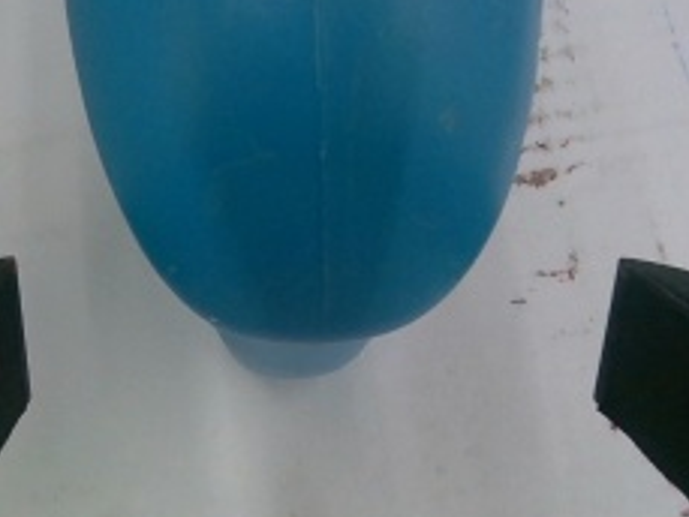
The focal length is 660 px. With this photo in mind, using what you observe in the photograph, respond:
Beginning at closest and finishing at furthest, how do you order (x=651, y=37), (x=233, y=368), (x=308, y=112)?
(x=308, y=112), (x=233, y=368), (x=651, y=37)

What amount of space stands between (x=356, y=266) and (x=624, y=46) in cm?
22.2

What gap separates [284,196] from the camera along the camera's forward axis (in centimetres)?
6.4

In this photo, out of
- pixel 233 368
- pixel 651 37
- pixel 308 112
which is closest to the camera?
pixel 308 112

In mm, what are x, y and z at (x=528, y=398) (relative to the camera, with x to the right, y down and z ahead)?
(58, 45, 222)

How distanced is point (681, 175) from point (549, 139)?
46mm

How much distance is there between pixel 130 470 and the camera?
0.205 meters

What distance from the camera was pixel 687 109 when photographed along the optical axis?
250 mm

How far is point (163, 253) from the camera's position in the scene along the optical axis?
0.234ft

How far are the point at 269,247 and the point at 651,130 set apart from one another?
217mm

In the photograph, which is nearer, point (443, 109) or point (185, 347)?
point (443, 109)

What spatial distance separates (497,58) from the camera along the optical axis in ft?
0.216

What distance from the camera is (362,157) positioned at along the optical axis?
6.3 cm

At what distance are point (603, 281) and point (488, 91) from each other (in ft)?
0.600

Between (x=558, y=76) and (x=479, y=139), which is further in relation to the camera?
(x=558, y=76)

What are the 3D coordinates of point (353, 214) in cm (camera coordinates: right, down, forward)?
(0.1, -0.4, 6.6)

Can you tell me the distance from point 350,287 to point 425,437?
15.6 centimetres

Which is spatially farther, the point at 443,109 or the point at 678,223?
the point at 678,223

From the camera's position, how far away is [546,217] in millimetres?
236

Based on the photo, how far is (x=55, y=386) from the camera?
0.208 metres

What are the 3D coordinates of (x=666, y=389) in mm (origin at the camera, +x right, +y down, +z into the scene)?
(40, 17, 89)

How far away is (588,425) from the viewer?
0.729ft
